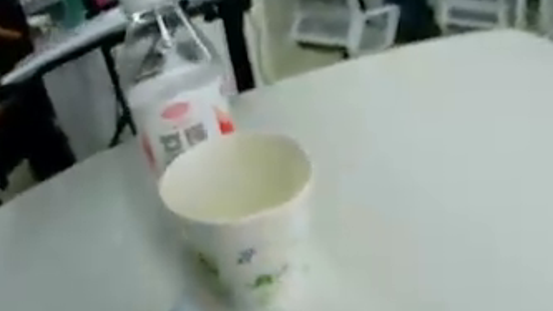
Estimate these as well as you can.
Is the measured width of the paper cup below 11cm?
Answer: Yes.
How must the paper cup at (236, 177) translate in the camera frame (left/right, up/down, forward/back) to arrive where the bottle at (176, 93) is?
Answer: Left by 2.9cm; up by 4.1cm; back by 1.5cm.
